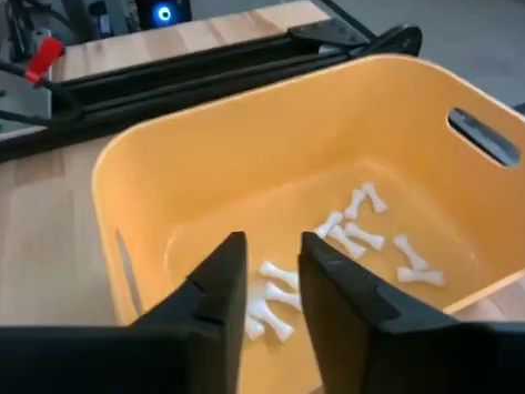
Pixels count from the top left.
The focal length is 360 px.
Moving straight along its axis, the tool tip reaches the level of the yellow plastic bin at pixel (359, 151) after 6.3 inches.
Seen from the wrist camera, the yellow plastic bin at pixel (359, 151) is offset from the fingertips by 2.9 inches right.
